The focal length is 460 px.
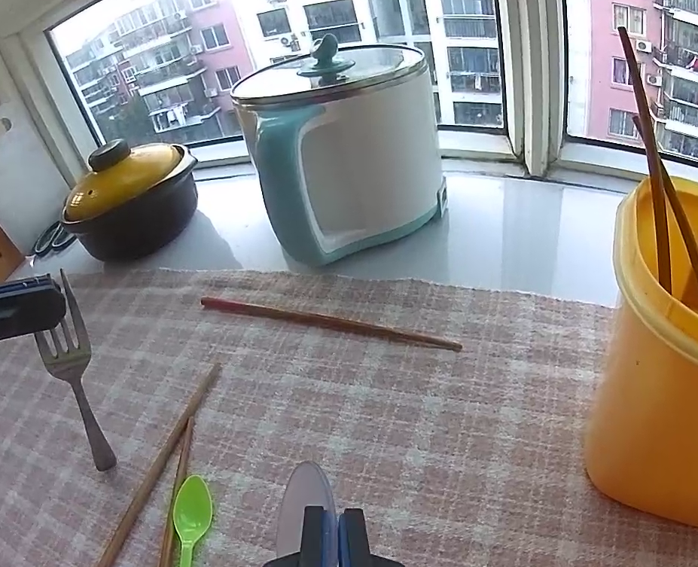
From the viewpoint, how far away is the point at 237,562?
8.39 inches

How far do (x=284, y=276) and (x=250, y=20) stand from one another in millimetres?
360

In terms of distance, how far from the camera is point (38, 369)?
0.38 m

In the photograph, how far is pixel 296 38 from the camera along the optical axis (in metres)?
0.52

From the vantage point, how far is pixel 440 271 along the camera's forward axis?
372 mm

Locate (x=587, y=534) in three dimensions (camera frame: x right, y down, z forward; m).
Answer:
(0.128, 0.122, 0.192)

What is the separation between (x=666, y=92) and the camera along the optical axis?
1.315ft

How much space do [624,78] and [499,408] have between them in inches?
16.20

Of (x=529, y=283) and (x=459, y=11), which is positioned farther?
(x=459, y=11)

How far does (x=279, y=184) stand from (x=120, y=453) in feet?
0.72

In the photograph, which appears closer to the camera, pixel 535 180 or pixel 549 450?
pixel 549 450

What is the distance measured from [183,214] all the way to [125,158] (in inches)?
3.77

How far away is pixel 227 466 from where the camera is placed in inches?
10.32

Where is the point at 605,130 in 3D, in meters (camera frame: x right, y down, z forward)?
(0.292, -0.195, 0.463)

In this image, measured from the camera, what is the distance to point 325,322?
13.41 inches

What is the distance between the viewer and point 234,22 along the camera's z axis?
0.52m

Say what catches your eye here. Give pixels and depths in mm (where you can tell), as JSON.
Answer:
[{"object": "single chopstick", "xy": [329, 319], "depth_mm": 338}, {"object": "green spoon", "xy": [190, 538], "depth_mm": 224}, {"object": "metal fork", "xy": [78, 364]}, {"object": "translucent pale spoon", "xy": [310, 489]}]

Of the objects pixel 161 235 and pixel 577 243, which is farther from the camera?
pixel 161 235
